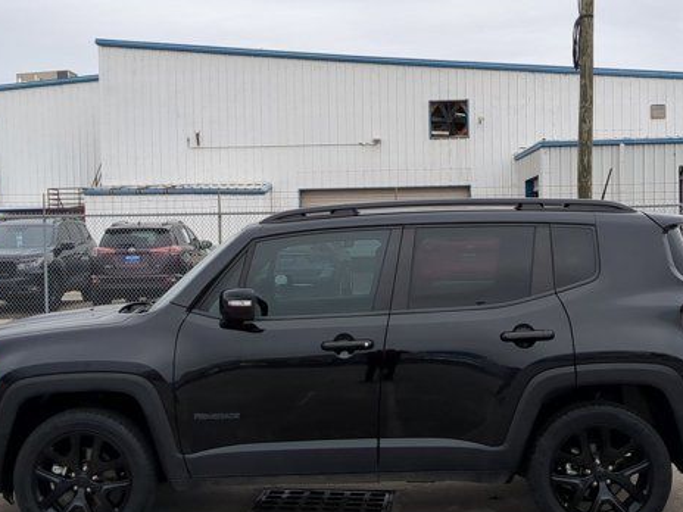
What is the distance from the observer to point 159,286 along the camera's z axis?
56.4 ft

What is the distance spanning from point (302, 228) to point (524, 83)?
2590 centimetres

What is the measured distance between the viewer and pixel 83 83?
1372 inches

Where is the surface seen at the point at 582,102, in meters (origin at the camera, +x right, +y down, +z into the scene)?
(3.47, -2.22, 14.82)

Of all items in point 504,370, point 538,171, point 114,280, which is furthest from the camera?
point 538,171

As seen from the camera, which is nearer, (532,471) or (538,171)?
(532,471)

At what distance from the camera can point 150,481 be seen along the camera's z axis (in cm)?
537

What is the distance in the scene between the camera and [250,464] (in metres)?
5.33

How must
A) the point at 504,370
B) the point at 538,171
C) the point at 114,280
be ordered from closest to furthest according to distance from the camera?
the point at 504,370 < the point at 114,280 < the point at 538,171

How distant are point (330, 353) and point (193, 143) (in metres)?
26.1

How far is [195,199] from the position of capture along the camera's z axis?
27888 millimetres

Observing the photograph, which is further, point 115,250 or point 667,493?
point 115,250

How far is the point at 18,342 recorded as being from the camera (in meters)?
5.49

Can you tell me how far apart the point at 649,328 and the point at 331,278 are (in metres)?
1.69

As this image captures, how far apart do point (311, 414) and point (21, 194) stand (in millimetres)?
31530

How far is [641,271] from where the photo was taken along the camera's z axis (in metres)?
5.48

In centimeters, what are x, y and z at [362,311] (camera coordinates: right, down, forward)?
(11, 29, 544)

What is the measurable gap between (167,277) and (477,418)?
12429 millimetres

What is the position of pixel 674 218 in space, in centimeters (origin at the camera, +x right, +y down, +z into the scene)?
(186, -21, 574)

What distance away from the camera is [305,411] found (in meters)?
5.34

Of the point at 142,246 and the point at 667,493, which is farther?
the point at 142,246

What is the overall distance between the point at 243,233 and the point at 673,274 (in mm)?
2341

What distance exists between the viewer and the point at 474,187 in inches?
1203
